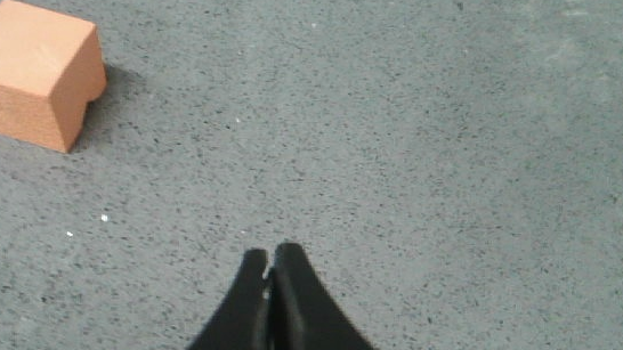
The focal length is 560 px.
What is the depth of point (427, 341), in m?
0.32
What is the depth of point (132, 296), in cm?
31.4
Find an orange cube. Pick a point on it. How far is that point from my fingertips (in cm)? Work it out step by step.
Where the fingertips would meet: at (285, 290), depth ≈ 11.7 cm
Orange cube: at (30, 70), depth ≈ 31.9 cm
Ahead = object depth − fingertip depth = 31.9 − 11.7 = 20.2 cm
Right of the fingertips ≈ -13.9 cm
Down from the fingertips ≈ -6.9 cm
Total distance = √(ahead² + right² + down²) = √(20.2² + (-13.9)² + (-6.9)²) = 25.5 cm
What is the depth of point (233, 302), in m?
0.09
